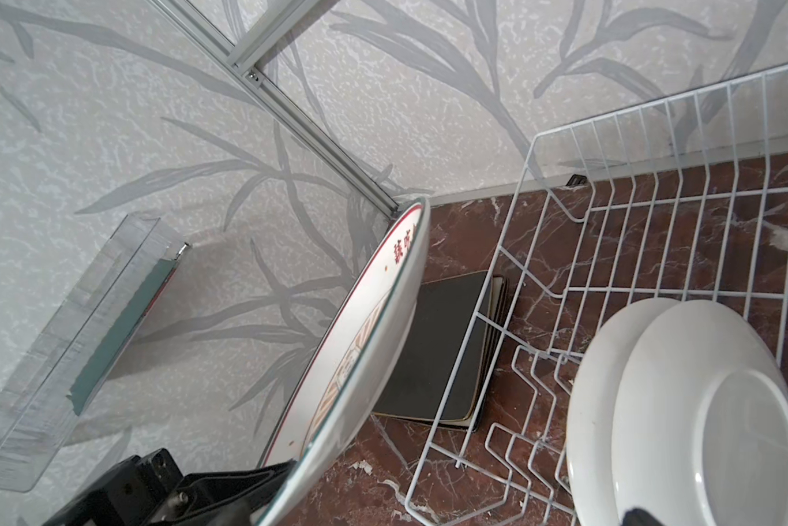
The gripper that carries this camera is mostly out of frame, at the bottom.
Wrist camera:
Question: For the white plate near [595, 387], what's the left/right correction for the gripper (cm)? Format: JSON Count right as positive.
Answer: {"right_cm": 11.1}

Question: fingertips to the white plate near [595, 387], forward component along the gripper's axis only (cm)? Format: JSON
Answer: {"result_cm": 14.0}

